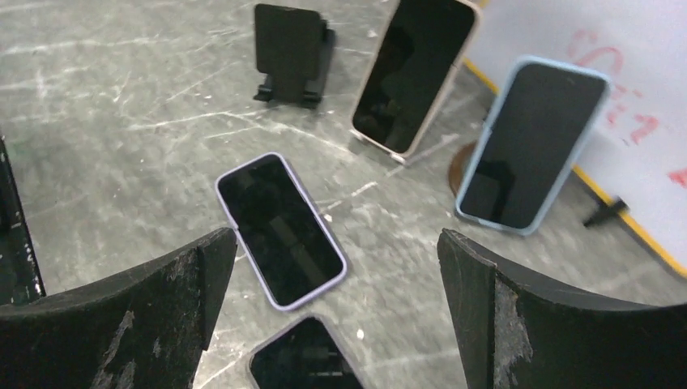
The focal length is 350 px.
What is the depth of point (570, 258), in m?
0.342
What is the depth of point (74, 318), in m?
0.063
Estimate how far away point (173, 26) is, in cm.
45.2
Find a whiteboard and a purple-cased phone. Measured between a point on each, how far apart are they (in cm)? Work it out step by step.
Whiteboard: at (621, 36), depth ≈ 31.8 cm
Purple-cased phone: at (330, 284), depth ≈ 31.2 cm
Offset across the image ≈ 34.8 cm
Depth offset = 31.8 - 31.2 = 0.6 cm
Straight-line distance = sqrt(offset across the image^2 + depth offset^2) = sqrt(34.8^2 + 0.6^2) = 34.8 cm
